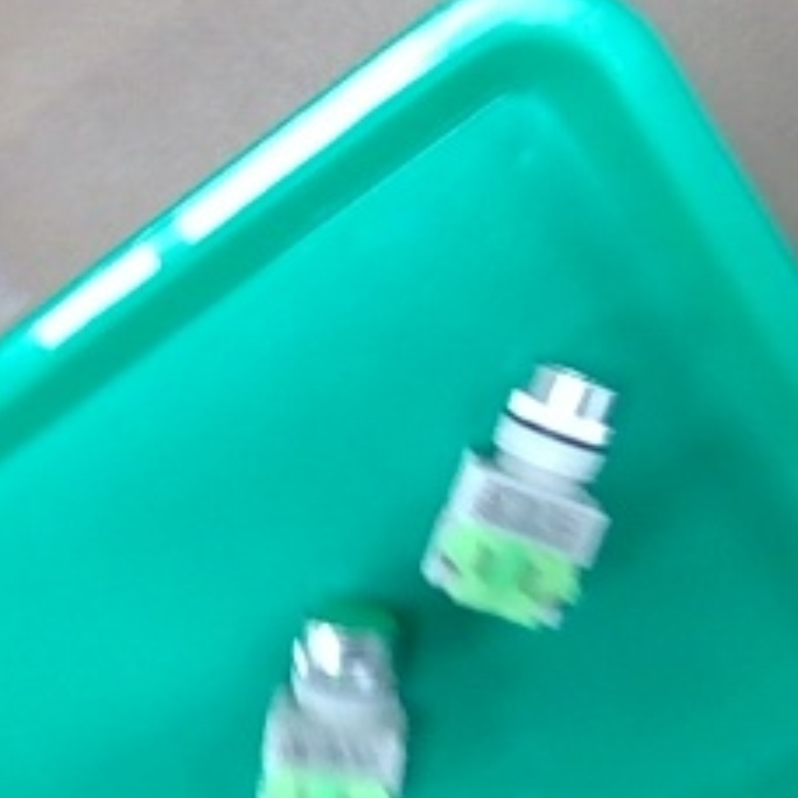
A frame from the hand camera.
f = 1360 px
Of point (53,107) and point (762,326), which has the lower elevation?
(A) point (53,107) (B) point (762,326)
(A) point (53,107)
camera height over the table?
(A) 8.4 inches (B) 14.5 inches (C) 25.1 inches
(B) 14.5 inches
